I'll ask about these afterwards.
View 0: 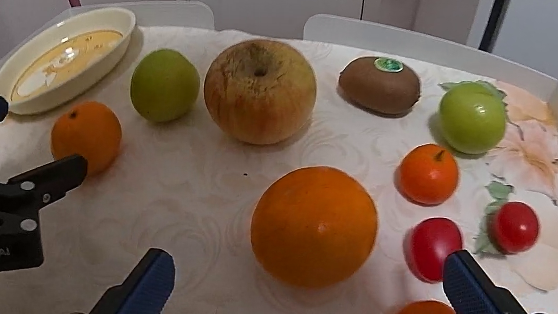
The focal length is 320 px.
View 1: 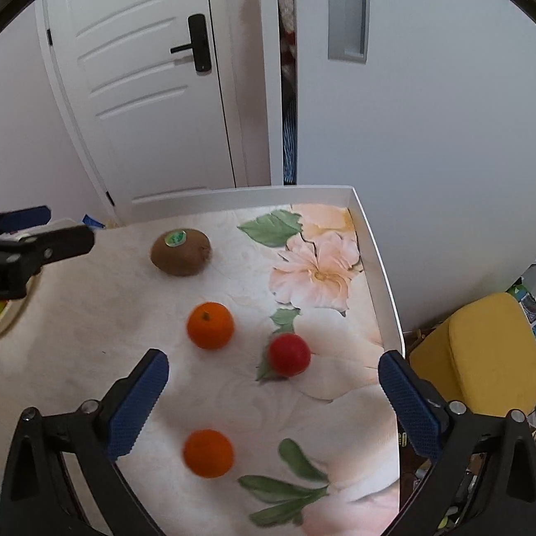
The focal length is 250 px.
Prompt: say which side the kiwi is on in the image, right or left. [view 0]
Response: right

